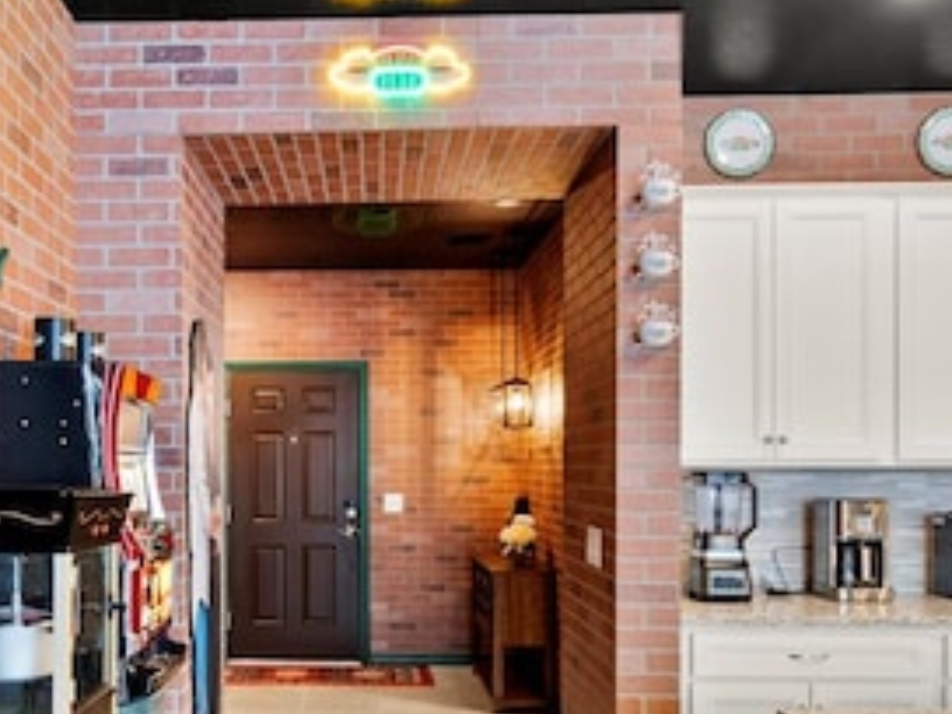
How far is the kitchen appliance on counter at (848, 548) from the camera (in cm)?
382.8
